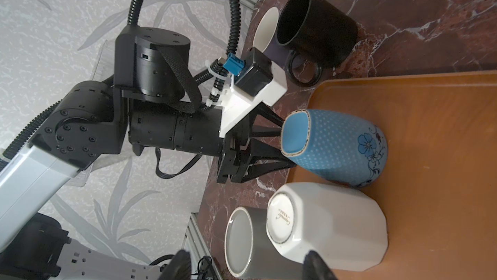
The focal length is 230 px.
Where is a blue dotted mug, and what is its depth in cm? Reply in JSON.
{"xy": [332, 148], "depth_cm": 24.5}
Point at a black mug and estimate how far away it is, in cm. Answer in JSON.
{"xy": [315, 29], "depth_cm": 32.9}
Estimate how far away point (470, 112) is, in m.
0.211
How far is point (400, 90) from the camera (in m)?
0.273
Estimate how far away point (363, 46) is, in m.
0.340
